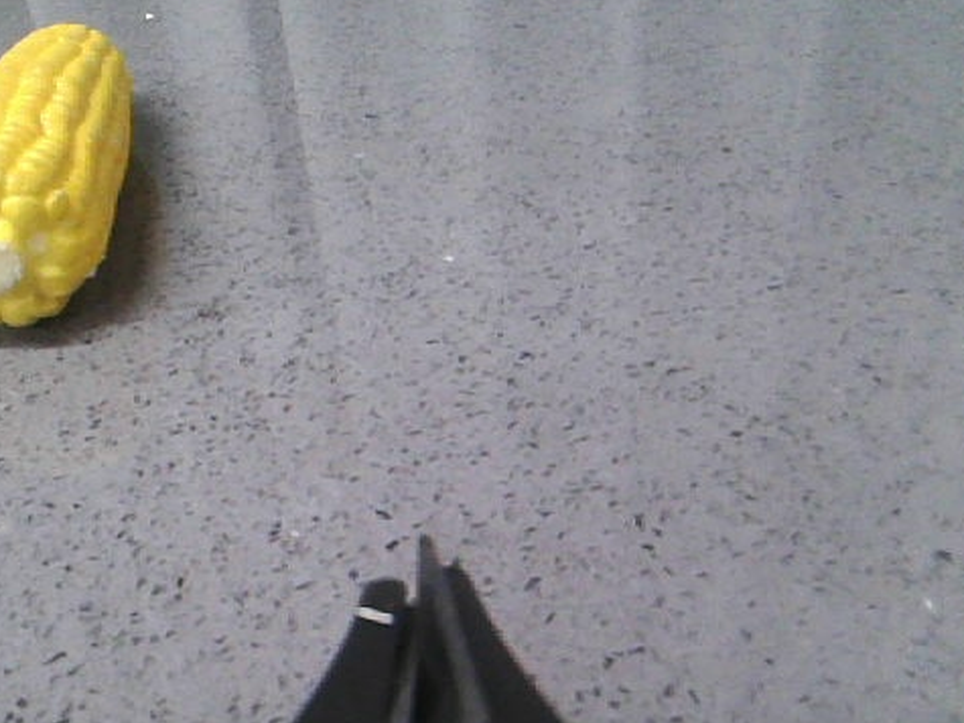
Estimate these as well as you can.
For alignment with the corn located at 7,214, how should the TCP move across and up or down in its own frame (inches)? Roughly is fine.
Left 4 inches, up 1 inch.
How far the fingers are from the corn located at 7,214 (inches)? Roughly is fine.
7 inches.
